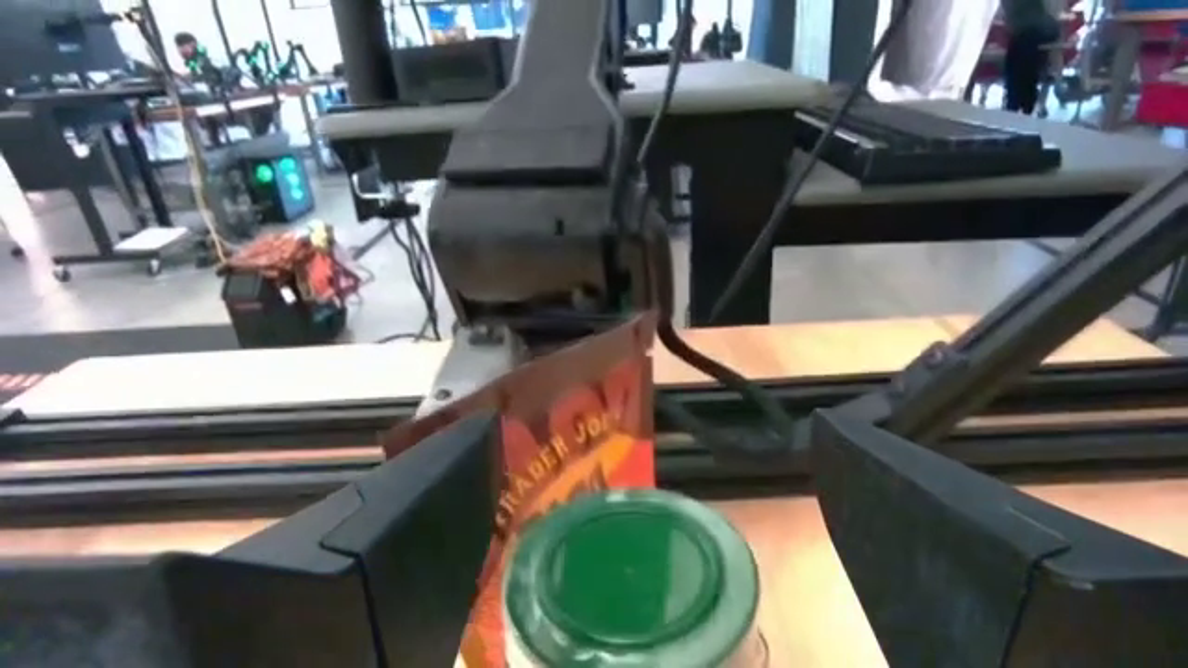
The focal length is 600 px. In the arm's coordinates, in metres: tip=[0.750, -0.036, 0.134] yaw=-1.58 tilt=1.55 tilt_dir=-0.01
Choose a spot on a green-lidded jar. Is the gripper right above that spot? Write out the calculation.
Green-lidded jar: pixel (628, 570)
Going straight down, the gripper lands at: (657, 499)
Error right in the image ≈ -0.006 m
Error up in the image ≈ -0.015 m
Image right, in the arm's axes = (cos(yaw), sin(yaw)) = (cos(-1.58), sin(-1.58)) = (-0.009, -1.000)
Image up, in the arm's axes = (-sin(yaw), cos(yaw)) = (1.000, -0.009)
Move = error right * image right + error up * image up = -0.006 * (-0.009, -1.000) + (-0.015) * (1.000, -0.009) = (-0.015, 0.006) m
Goal = tip + move = (0.750, -0.036) + (-0.015, 0.006) = (0.735, -0.030) m
Length of the move = sqrt((-0.015)^2 + 0.006^2) = 0.016 m
Lined up (within 0.02 m)? 0.016 < 0.02, so yes
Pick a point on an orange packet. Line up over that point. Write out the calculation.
Orange packet: pixel (555, 446)
Going straight down, the gripper lands at: (657, 499)
Error right in the image ≈ -0.022 m
Error up in the image ≈ 0.034 m
Image right, in the arm's axes = (cos(yaw), sin(yaw)) = (cos(-1.58), sin(-1.58)) = (-0.009, -1.000)
Image up, in the arm's axes = (-sin(yaw), cos(yaw)) = (1.000, -0.009)
Move = error right * image right + error up * image up = -0.022 * (-0.009, -1.000) + 0.034 * (1.000, -0.009) = (0.034, 0.022) m
Goal = tip + move = (0.750, -0.036) + (0.034, 0.022) = (0.784, -0.014) m
Length of the move = sqrt(0.034^2 + 0.022^2) = 0.040 m
Lined up before moving (within 0.02 m)? 0.040 >= 0.02, so no
